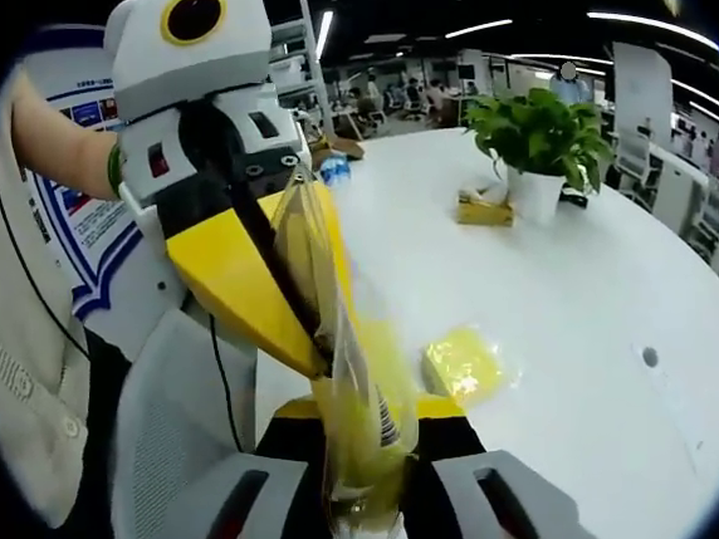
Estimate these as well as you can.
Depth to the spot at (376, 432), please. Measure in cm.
6.0
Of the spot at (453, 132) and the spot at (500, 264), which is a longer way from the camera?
spot at (453, 132)
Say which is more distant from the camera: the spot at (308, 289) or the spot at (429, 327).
spot at (429, 327)
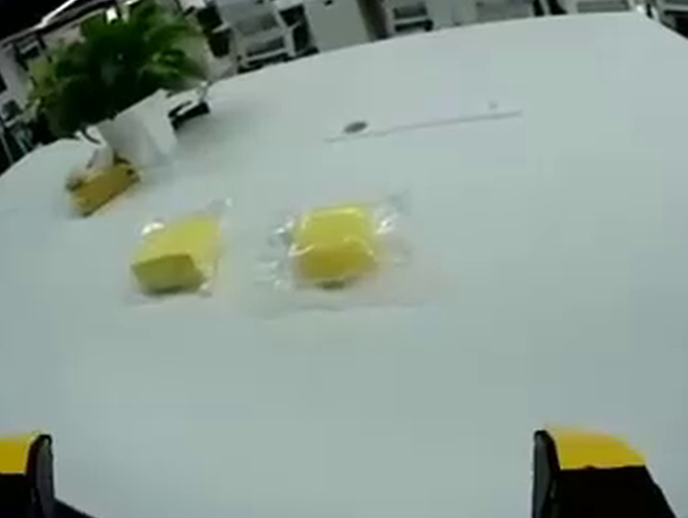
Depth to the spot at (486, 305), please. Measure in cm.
33.9
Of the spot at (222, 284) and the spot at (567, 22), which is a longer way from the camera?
spot at (567, 22)
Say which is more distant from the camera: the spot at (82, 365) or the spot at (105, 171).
spot at (105, 171)
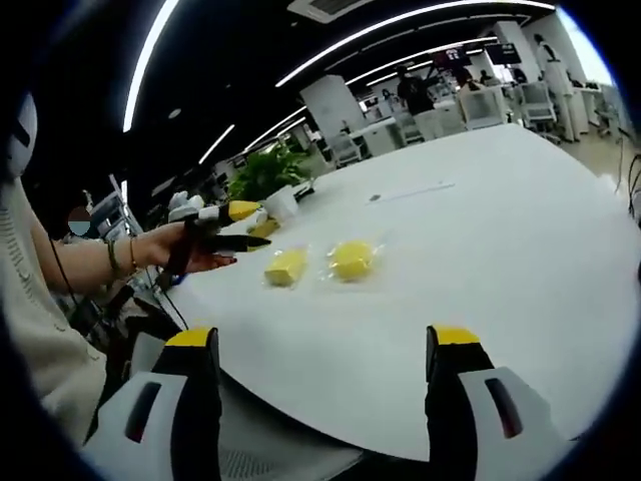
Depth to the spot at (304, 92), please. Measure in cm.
476.4
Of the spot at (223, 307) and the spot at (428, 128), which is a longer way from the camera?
spot at (428, 128)
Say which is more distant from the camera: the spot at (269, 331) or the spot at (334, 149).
spot at (334, 149)
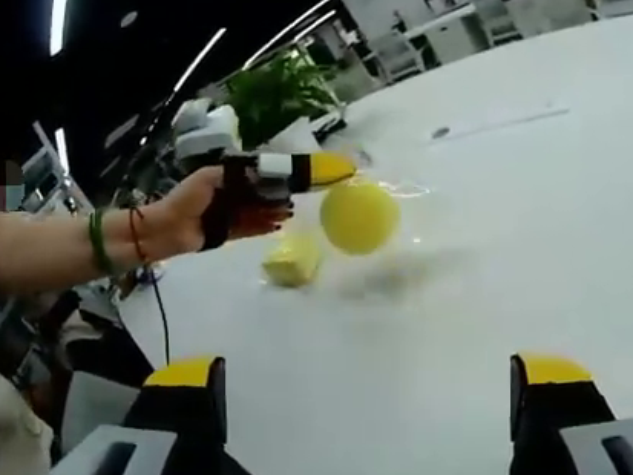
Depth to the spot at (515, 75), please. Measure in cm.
55.7
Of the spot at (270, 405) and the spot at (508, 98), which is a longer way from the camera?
spot at (508, 98)
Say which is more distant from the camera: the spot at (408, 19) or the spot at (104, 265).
spot at (408, 19)
